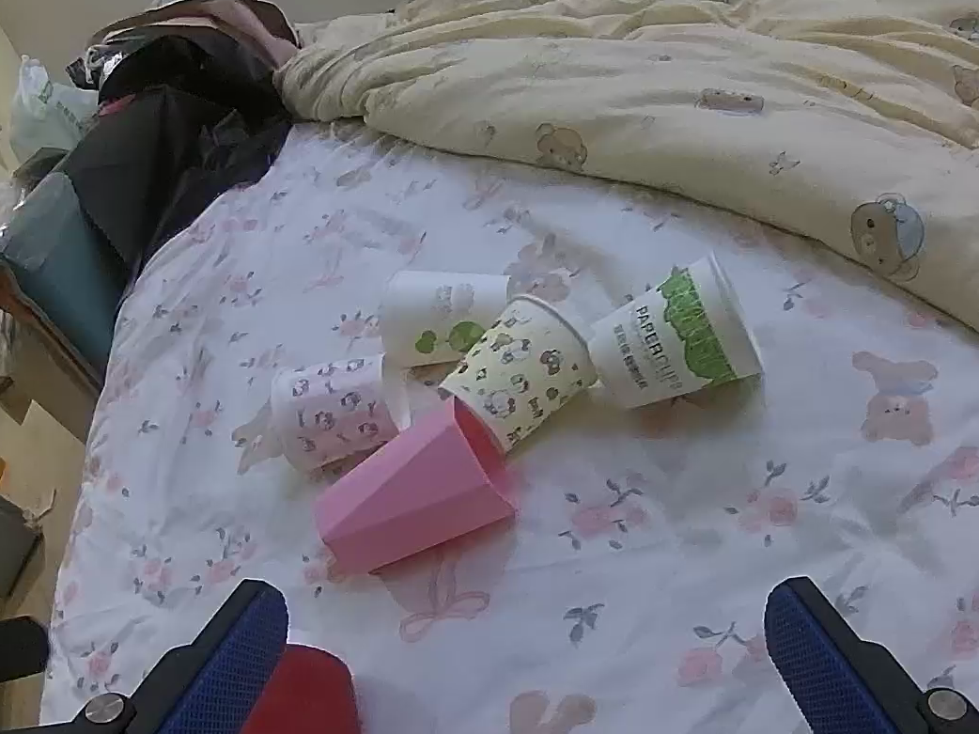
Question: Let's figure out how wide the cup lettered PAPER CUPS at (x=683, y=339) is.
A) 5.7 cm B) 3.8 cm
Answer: A

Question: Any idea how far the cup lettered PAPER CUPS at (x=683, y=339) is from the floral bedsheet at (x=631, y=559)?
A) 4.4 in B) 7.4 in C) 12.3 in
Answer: A

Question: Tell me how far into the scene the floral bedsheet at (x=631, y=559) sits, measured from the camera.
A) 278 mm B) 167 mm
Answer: A

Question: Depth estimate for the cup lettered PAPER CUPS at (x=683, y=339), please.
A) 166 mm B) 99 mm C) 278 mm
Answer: C

